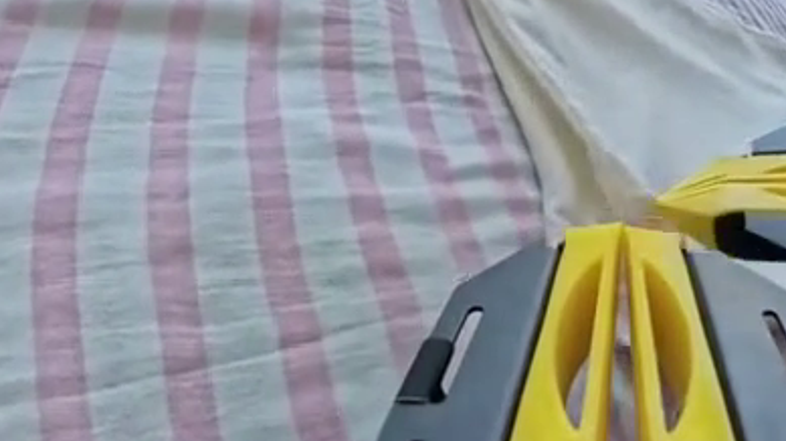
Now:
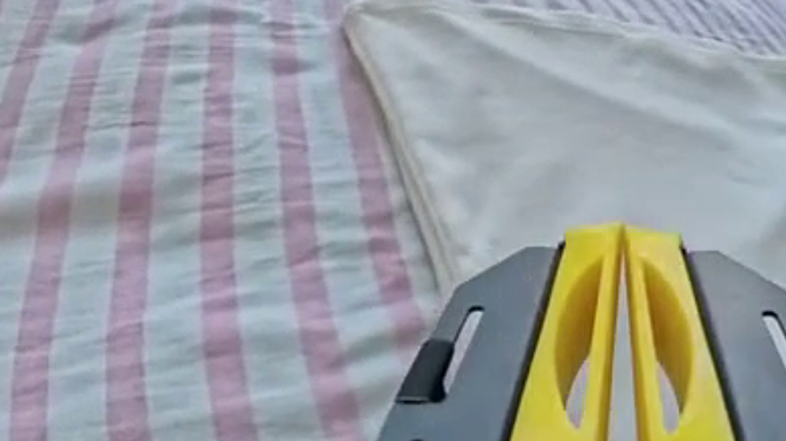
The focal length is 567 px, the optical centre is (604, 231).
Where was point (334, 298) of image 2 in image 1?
[441, 132]
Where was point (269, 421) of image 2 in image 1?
[397, 209]
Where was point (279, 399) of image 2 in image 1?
[404, 194]
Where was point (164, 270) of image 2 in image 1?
[292, 83]
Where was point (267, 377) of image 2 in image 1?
[392, 176]
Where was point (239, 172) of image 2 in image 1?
[355, 22]
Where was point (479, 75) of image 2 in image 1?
out of view
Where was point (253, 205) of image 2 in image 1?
[368, 49]
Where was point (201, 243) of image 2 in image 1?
[323, 69]
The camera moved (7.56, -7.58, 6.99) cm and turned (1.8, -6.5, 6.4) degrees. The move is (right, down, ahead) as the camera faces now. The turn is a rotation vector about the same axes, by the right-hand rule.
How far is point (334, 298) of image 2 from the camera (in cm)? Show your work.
In image 1: (441, 132)
Lens distortion: too large to triangulate
Depth ≈ 27.7 cm
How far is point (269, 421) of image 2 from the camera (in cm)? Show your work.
In image 1: (397, 209)
Lens distortion: too large to triangulate
Depth ≈ 21.9 cm
